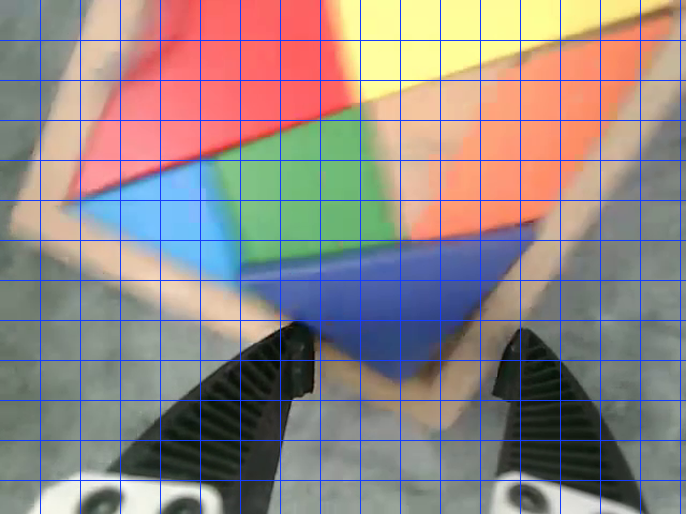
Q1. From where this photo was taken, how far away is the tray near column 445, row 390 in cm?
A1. 12.3 cm

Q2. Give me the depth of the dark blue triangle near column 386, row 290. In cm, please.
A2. 11.2 cm

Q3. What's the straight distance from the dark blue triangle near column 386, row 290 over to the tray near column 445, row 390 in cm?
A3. 3.3 cm

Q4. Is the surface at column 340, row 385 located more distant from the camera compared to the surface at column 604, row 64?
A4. Yep

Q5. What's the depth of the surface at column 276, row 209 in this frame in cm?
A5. 11.0 cm

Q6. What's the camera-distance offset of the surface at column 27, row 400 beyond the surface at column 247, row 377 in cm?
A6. 2.6 cm

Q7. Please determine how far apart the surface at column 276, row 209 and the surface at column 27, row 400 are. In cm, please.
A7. 8.8 cm

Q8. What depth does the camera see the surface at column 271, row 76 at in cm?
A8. 10.3 cm

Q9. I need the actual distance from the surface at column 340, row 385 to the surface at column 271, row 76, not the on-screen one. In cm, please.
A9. 7.9 cm

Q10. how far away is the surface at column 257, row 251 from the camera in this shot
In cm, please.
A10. 11.3 cm

